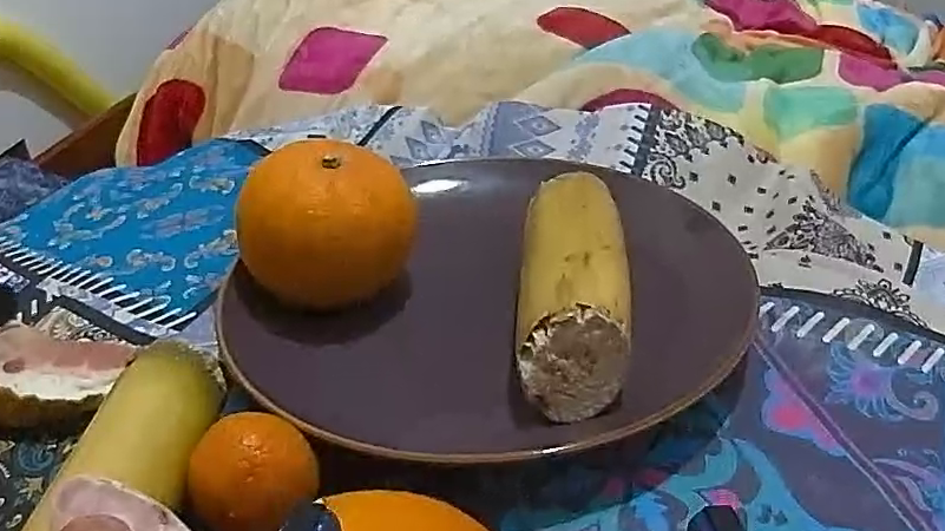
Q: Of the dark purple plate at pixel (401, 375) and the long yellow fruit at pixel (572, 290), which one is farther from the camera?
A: dark purple plate
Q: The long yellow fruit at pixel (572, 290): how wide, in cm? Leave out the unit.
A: 3.3
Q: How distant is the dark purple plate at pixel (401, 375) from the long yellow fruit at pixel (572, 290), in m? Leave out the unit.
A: 0.068
